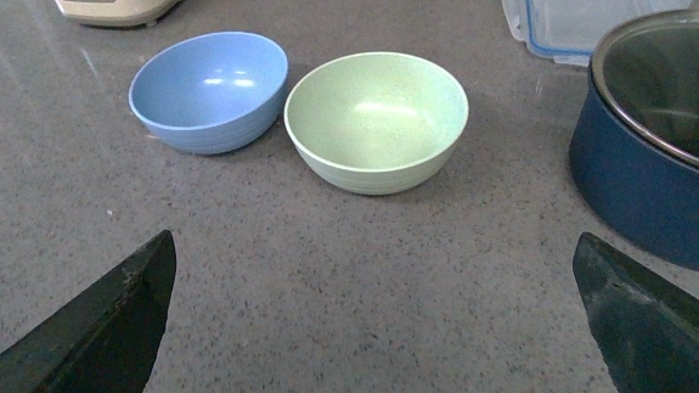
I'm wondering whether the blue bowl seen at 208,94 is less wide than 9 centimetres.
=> Nope
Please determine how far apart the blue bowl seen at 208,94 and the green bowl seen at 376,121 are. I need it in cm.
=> 15.7
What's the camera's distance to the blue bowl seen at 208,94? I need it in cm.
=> 44.5
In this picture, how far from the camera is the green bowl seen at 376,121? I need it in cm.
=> 40.6
